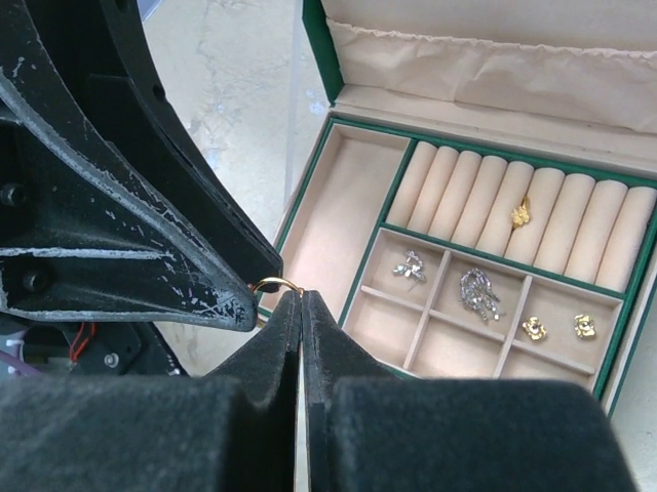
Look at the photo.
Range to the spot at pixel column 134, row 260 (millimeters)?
134 mm
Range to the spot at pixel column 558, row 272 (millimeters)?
259 mm
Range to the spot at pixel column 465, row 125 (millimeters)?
297 mm
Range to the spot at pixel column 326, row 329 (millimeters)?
104 mm
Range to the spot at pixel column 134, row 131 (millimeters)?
144 mm
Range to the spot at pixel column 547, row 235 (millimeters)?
267 mm
